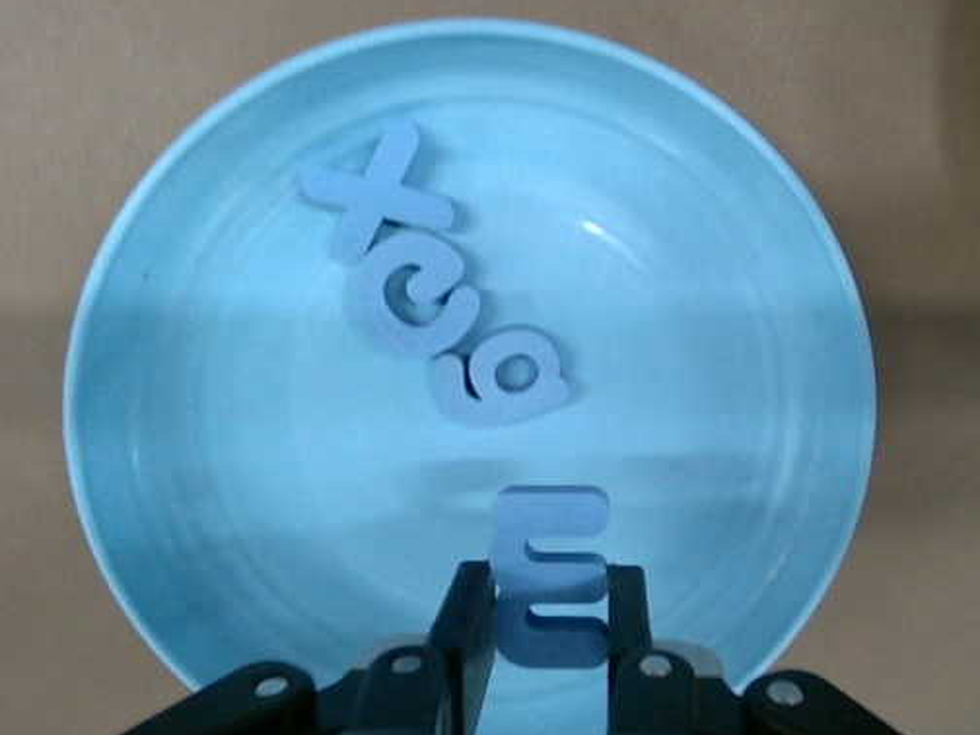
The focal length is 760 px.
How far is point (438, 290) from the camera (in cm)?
19.1
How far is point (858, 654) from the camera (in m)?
0.238
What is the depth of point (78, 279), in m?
0.192
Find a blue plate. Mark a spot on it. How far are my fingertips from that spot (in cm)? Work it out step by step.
Where the fingertips would meet: at (549, 629), depth ≈ 16.4 cm
Blue plate: at (747, 356), depth ≈ 20.7 cm
Ahead = object depth - fingertip depth = 20.7 - 16.4 = 4.3 cm
Right of the fingertips ≈ 5.2 cm
Down from the fingertips ≈ -5.9 cm
Distance = √(ahead² + right² + down²) = √(4.3² + 5.2² + (-5.9)²) = 9.0 cm
